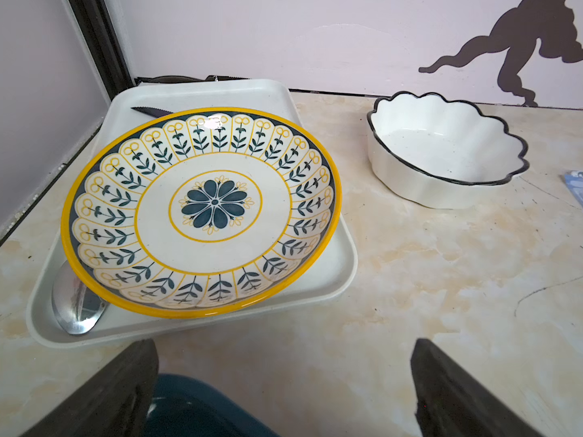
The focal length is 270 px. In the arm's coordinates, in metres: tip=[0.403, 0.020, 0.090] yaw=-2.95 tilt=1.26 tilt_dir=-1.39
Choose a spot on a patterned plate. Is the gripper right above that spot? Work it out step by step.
Patterned plate: pixel (200, 210)
Going straight down, the gripper lands at: (272, 407)
Offset right in the image ~ -0.060 m
Offset up in the image ~ 0.125 m
Image right, in the arm's axes = (cos(yaw), sin(yaw)) = (cos(-2.95), sin(-2.95)) = (-0.982, -0.190)
Image up, in the arm's axes = (-sin(yaw), cos(yaw)) = (0.190, -0.982)
Move = offset right * image right + offset up * image up = -0.060 * (-0.982, -0.190) + 0.125 * (0.190, -0.982) = (0.083, -0.111) m
New position = tip + move = (0.403, 0.020) + (0.083, -0.111) = (0.486, -0.091) m
Length of the move = sqrt(0.083**2 + (-0.111)**2) = 0.139 m
Lined up (within 0.02 m)? 0.139 >= 0.02, so no
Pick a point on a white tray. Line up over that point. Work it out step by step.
White tray: pixel (273, 98)
Going straight down, the gripper lands at: (272, 407)
Offset right in the image ~ -0.001 m
Offset up in the image ~ 0.324 m
Image right, in the arm's axes = (cos(yaw), sin(yaw)) = (cos(-2.95), sin(-2.95)) = (-0.982, -0.190)
Image up, in the arm's axes = (-sin(yaw), cos(yaw)) = (0.190, -0.982)
Move = offset right * image right + offset up * image up = -0.001 * (-0.982, -0.190) + 0.324 * (0.190, -0.982) = (0.063, -0.318) m
New position = tip + move = (0.403, 0.020) + (0.063, -0.318) = (0.466, -0.298) m
Length of the move = sqrt(0.063**2 + (-0.318)**2) = 0.324 m
Lined up to begin with (within 0.02 m)? 0.324 >= 0.02, so no
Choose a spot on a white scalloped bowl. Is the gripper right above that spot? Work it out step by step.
White scalloped bowl: pixel (445, 159)
Going straight down, the gripper lands at: (272, 407)
Offset right in the image ~ 0.180 m
Offset up in the image ~ 0.203 m
Image right, in the arm's axes = (cos(yaw), sin(yaw)) = (cos(-2.95), sin(-2.95)) = (-0.982, -0.190)
Image up, in the arm's axes = (-sin(yaw), cos(yaw)) = (0.190, -0.982)
Move = offset right * image right + offset up * image up = 0.180 * (-0.982, -0.190) + 0.203 * (0.190, -0.982) = (-0.138, -0.234) m
New position = tip + move = (0.403, 0.020) + (-0.138, -0.234) = (0.265, -0.214) m
Length of the move = sqrt((-0.138)**2 + (-0.234)**2) = 0.272 m
Lined up (within 0.02 m)? 0.272 >= 0.02, so no
